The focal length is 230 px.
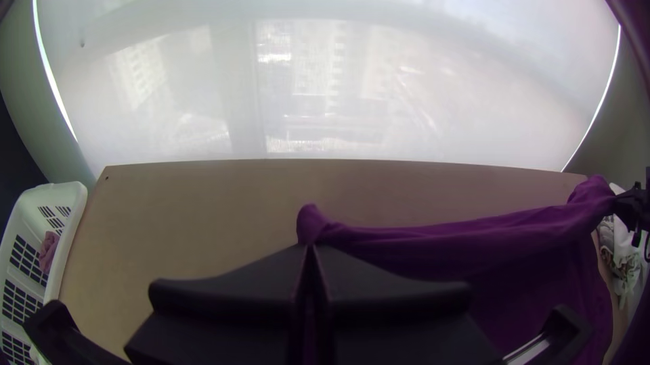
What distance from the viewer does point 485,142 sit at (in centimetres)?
53.2

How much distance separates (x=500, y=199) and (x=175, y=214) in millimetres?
416

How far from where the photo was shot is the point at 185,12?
294mm

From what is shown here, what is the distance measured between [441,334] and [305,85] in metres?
0.477

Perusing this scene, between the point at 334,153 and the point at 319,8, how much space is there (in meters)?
0.345

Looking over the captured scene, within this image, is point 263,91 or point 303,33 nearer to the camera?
point 303,33

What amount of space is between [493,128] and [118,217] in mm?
829

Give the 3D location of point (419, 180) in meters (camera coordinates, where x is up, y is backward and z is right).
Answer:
(0.009, -0.266, 0.137)

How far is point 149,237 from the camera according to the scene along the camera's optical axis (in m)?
0.202

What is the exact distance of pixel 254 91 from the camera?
0.449 meters

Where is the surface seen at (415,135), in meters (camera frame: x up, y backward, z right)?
(0.130, -0.533, 0.267)

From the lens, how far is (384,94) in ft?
1.508

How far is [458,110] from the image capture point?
1.541 ft

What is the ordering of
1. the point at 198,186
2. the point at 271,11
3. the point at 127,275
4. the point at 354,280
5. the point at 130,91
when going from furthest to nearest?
the point at 130,91 → the point at 271,11 → the point at 198,186 → the point at 127,275 → the point at 354,280

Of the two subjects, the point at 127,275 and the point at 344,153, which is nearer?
the point at 127,275

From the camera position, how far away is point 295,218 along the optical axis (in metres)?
0.228

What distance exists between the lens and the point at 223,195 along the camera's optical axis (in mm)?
243

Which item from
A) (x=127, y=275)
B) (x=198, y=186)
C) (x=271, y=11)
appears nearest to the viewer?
(x=127, y=275)

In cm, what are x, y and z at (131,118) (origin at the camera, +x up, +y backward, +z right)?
(17.3, -44.4, -44.7)

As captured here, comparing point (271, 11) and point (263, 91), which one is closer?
point (271, 11)

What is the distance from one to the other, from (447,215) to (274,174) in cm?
20.5

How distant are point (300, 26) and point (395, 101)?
0.848ft

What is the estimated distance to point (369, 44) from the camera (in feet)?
1.240
